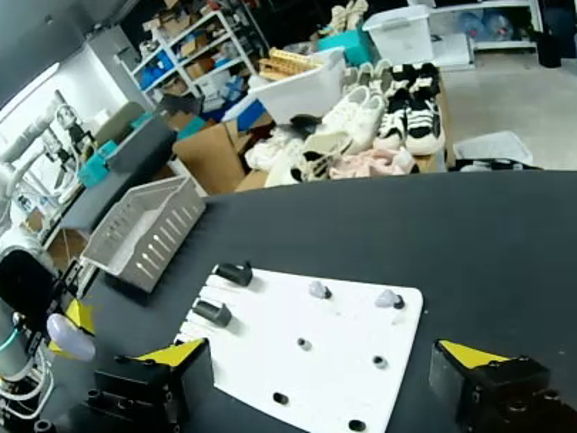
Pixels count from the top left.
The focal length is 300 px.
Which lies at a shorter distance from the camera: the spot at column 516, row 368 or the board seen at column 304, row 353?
The spot at column 516, row 368
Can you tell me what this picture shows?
A dark table holds a white board with small black and pale pieces on it, with a gripper's jaws at the bottom and shoes, bins and shelves in the cluttered room behind.
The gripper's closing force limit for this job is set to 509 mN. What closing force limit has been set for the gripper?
The closing force limit is set to 509 mN.
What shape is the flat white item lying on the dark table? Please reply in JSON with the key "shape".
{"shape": "roughly rectangular with rounded corners"}
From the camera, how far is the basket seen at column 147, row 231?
496 millimeters
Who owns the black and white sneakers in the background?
Can't tell from the photo.
